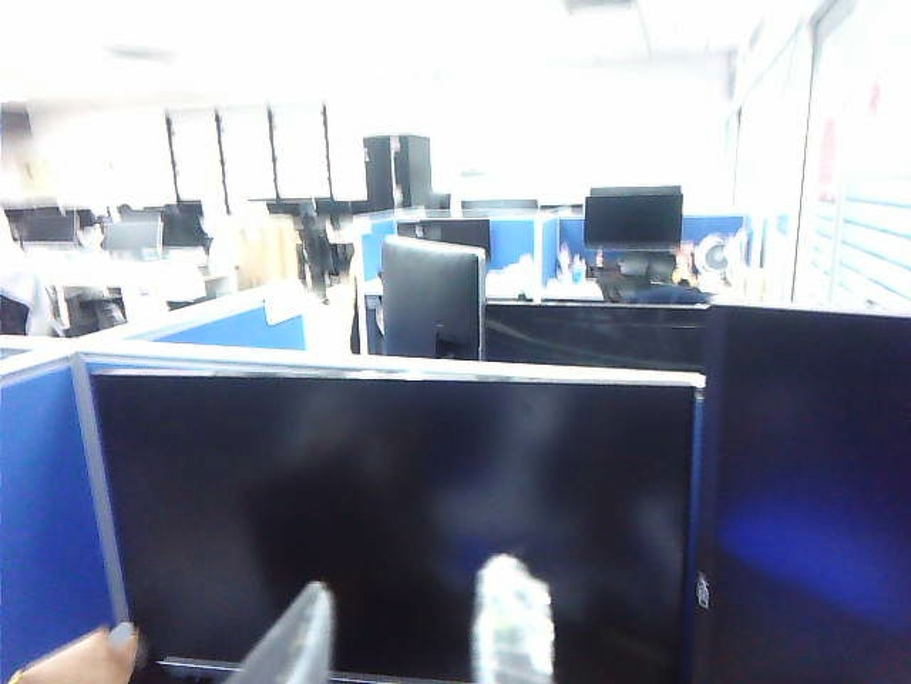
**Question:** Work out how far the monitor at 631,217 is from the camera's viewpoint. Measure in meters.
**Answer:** 3.62

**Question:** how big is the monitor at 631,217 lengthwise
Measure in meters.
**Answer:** 0.51

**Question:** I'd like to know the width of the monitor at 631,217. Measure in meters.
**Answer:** 0.33

